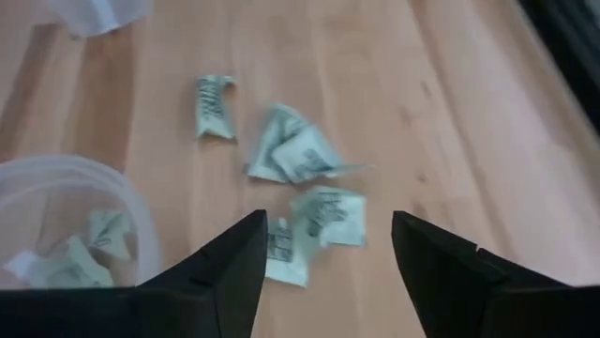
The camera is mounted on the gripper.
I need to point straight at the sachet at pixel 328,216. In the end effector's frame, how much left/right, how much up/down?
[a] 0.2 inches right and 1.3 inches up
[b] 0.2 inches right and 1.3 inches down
[b] 0.2 inches right and 1.3 inches down
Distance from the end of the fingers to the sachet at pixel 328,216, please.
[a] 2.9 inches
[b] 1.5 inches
[a] 2.9 inches
